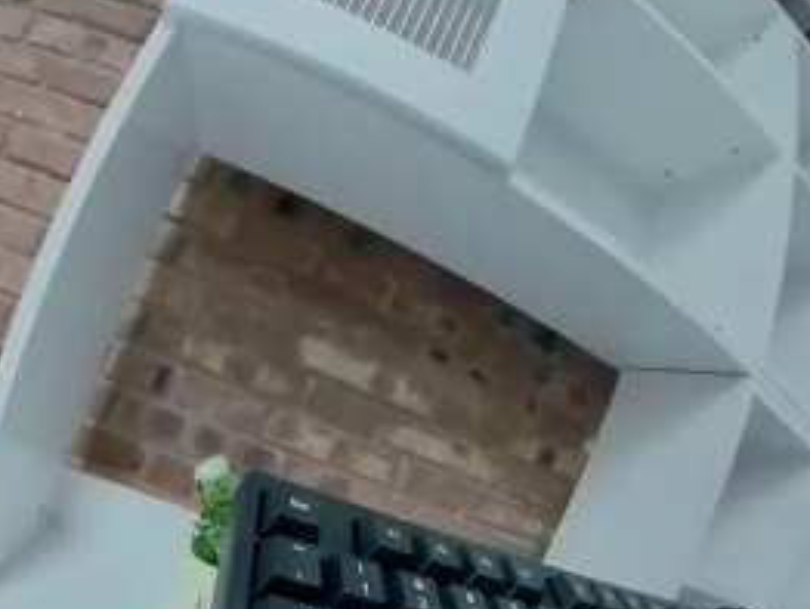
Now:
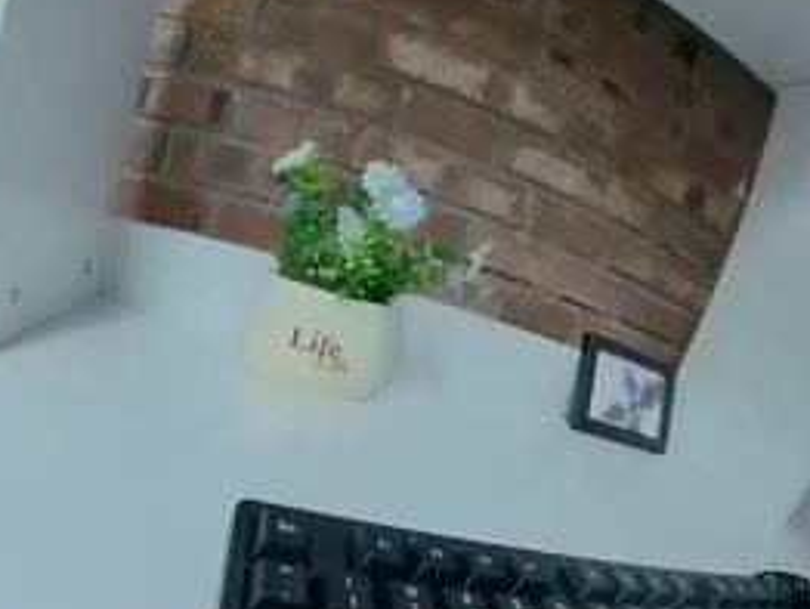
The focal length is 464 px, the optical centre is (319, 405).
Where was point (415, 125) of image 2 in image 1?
[315, 408]
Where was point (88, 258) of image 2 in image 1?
[45, 501]
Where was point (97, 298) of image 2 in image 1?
[49, 528]
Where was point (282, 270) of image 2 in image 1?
[194, 551]
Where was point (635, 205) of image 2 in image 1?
[492, 467]
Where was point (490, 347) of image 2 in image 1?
hidden
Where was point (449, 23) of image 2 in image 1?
[350, 328]
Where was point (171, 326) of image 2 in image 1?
[105, 565]
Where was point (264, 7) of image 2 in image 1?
[207, 303]
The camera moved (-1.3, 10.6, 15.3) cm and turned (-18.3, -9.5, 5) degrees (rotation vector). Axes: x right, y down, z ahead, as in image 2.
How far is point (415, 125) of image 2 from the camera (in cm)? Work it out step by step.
Match in image 1: (315, 408)
Lens distortion: too large to triangulate
Estimated depth ~ 46.6 cm
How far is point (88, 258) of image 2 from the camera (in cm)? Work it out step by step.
Match in image 1: (45, 501)
Lens distortion: too large to triangulate
Estimated depth ~ 39.4 cm
